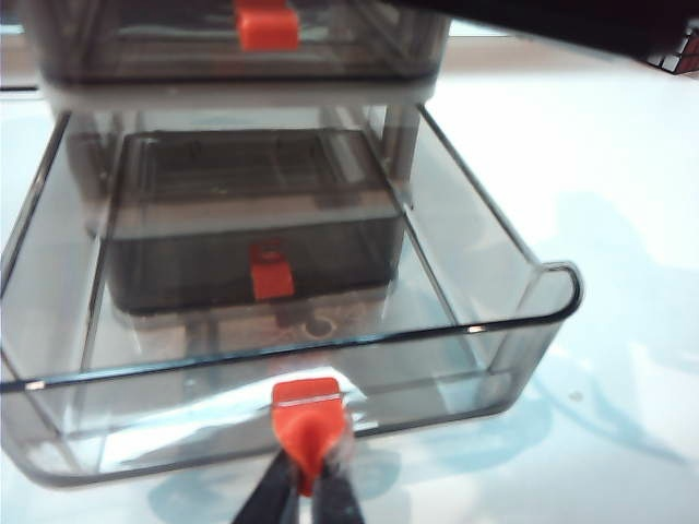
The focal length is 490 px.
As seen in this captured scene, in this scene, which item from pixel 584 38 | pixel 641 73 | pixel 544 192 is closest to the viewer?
pixel 584 38

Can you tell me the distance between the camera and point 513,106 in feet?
1.505

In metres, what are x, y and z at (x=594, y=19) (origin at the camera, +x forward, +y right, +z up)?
(0.099, 0.047, 0.049)

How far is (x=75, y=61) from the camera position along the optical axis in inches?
5.72

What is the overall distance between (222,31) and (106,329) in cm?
13.3

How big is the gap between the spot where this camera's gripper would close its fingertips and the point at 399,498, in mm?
89

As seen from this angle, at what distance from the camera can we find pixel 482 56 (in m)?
0.566

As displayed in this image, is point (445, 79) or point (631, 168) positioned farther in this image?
point (445, 79)

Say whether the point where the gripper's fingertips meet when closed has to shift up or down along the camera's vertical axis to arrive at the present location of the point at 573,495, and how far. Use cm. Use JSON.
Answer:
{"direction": "down", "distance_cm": 4.5}

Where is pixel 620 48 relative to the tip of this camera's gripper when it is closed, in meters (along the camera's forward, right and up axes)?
(0.005, 0.062, 0.081)

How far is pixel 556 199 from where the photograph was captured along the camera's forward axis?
0.337 meters

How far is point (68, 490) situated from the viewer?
15.9cm

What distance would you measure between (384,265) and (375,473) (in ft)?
0.313

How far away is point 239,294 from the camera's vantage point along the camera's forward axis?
22.1 centimetres

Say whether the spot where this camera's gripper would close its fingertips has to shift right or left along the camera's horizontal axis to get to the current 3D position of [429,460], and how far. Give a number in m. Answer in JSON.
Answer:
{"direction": "right", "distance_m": 0.035}

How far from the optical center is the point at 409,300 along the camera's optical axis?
245 mm

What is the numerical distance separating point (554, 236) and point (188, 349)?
0.218 m

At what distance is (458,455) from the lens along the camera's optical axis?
18.4 centimetres

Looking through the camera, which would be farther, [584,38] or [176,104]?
[176,104]

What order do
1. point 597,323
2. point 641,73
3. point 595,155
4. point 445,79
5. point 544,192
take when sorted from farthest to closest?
1. point 641,73
2. point 445,79
3. point 595,155
4. point 544,192
5. point 597,323

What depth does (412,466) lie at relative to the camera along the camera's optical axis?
179mm

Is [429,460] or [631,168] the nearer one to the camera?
[429,460]

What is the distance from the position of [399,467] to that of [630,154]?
0.344m

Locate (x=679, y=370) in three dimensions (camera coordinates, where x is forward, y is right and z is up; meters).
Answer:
(0.228, 0.147, -0.049)

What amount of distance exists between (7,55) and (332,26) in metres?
0.429

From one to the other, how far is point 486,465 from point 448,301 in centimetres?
8.5

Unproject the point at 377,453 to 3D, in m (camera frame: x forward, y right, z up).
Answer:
(0.182, 0.007, -0.070)
